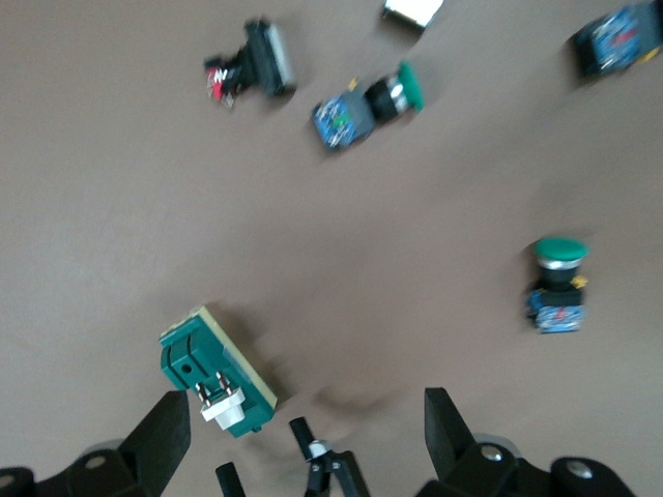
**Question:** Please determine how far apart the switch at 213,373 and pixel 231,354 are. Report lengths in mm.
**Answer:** 31

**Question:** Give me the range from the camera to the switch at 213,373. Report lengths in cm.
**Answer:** 33.1

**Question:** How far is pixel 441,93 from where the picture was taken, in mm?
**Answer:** 308

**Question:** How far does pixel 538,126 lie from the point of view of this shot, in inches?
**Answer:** 12.3

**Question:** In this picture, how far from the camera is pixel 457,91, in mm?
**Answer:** 307

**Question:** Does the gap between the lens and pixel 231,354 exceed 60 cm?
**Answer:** No

